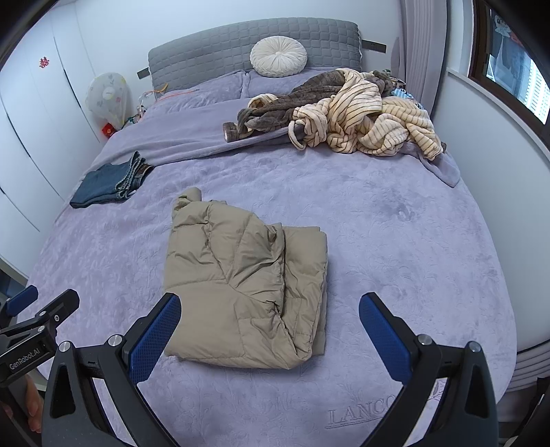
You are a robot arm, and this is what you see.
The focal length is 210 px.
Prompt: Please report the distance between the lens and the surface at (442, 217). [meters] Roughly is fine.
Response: roughly 0.43 meters

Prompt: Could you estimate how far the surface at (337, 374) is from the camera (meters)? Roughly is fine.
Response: roughly 0.29 meters

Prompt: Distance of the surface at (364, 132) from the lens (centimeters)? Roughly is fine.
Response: roughly 58 centimeters

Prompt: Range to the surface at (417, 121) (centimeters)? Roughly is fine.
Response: roughly 49 centimeters

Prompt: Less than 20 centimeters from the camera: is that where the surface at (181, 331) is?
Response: no

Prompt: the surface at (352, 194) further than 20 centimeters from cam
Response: yes

